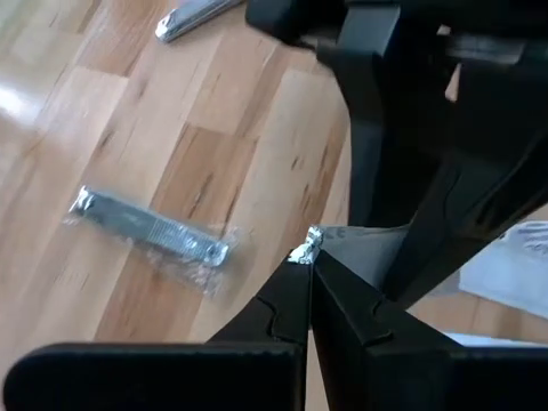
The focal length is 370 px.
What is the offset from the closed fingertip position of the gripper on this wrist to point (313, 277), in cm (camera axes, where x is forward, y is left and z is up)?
(-2.1, 0.1, 0.3)

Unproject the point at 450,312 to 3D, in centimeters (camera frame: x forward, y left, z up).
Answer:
(16.7, -8.0, -4.9)

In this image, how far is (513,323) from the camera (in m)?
0.16

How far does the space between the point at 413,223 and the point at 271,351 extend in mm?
80

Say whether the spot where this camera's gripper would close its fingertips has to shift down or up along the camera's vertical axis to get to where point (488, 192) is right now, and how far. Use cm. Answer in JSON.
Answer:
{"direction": "up", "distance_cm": 2.3}

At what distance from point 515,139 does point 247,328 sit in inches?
2.68

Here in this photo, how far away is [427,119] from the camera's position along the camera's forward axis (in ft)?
0.39

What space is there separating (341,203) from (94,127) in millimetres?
146

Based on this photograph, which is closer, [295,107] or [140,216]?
[140,216]

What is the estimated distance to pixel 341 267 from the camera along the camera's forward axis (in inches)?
3.60

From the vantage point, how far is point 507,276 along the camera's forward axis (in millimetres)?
168

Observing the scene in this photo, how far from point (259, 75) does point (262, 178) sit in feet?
0.21

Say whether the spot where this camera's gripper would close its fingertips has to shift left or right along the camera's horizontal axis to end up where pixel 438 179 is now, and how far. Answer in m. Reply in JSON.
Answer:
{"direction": "right", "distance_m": 0.033}

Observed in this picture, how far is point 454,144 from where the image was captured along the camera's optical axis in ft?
0.31

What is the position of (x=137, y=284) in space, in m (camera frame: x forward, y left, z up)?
(0.181, 0.067, -0.039)

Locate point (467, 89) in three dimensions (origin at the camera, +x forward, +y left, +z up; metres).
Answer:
(0.081, -0.043, 0.026)

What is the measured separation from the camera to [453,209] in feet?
0.31

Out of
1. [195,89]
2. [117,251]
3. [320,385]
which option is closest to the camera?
[320,385]

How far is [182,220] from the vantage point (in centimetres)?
19.0

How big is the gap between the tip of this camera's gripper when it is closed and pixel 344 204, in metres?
0.08

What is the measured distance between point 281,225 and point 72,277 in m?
0.11

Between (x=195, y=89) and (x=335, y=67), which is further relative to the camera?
(x=195, y=89)

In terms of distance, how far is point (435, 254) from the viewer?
100mm

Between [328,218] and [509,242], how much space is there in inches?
3.35

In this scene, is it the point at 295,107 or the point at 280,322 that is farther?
the point at 295,107

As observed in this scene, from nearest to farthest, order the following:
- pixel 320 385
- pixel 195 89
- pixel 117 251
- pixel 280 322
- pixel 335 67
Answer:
pixel 280 322 → pixel 335 67 → pixel 320 385 → pixel 117 251 → pixel 195 89

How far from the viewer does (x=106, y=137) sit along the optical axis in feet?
0.68
